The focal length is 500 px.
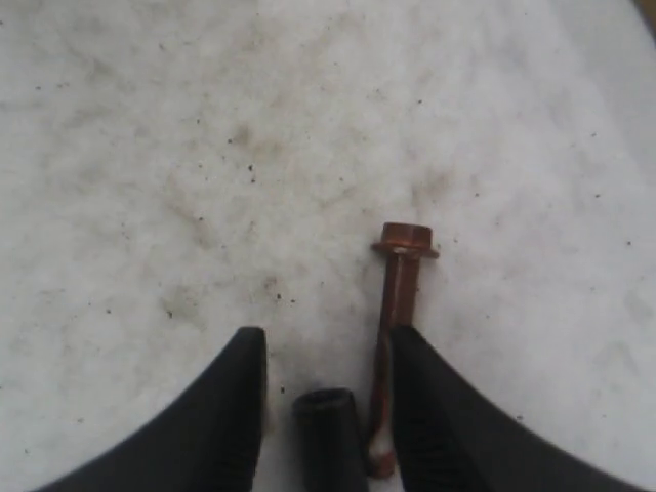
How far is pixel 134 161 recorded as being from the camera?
156mm

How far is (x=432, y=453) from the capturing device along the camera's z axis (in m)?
0.084

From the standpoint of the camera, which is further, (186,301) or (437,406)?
(186,301)

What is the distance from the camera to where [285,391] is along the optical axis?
152mm

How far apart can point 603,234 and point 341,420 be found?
0.340ft

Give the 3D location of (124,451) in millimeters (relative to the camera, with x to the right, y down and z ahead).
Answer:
(-28, 31, 69)

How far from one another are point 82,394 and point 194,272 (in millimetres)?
46

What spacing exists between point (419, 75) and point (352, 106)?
25 millimetres

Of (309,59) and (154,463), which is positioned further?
(309,59)

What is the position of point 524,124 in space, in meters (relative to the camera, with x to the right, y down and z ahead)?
(0.064, -0.033, 0.169)

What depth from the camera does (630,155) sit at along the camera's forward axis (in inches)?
6.72

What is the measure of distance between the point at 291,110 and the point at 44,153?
7.6 centimetres

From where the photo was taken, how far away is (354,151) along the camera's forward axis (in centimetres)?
16.2

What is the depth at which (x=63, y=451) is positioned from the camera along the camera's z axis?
14.4cm

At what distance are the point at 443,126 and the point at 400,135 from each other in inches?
0.58

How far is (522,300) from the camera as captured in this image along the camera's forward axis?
0.161m

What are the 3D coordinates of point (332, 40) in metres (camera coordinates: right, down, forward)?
(0.001, -0.060, 0.166)

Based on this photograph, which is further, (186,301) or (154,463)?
(186,301)

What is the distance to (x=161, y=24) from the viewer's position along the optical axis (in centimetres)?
16.1

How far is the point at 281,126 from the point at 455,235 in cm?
6.6

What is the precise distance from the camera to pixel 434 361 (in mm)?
98
